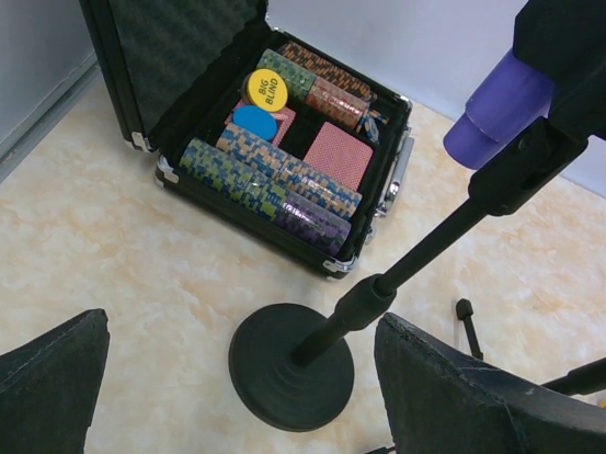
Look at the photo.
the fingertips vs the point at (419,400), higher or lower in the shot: higher
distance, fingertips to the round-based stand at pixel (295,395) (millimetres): 250
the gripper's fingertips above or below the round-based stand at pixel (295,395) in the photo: above
